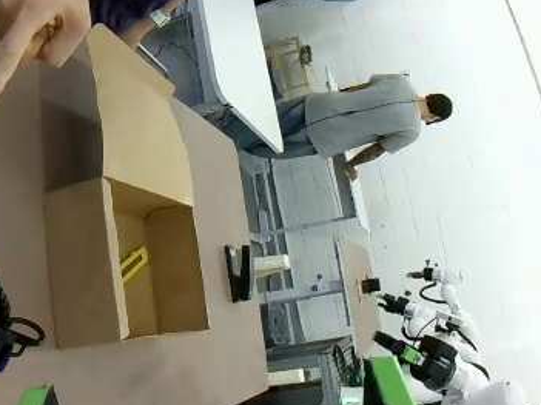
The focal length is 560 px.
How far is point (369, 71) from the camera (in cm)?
437.5
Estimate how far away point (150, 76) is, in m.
0.774
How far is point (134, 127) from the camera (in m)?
0.689
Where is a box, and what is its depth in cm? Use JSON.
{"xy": [117, 179], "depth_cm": 62.4}
